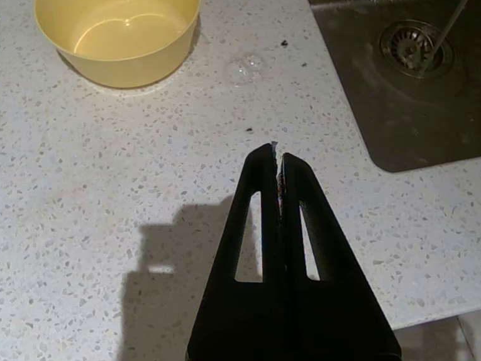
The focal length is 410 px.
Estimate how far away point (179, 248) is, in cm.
26.8
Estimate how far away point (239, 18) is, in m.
0.363
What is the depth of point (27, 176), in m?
0.287
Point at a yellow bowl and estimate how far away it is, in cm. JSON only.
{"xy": [117, 0], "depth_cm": 36.4}
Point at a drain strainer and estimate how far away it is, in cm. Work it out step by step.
Pixel: (410, 36)
Edges: (383, 32), (451, 66)
Span in the image = √((451 - 383)² + (66 - 32)²) = 76 px
Real span ≈ 11.7 cm
Depth = focal length × real span / span in the image = 410 × 11.7 / 76 = 63.1 cm
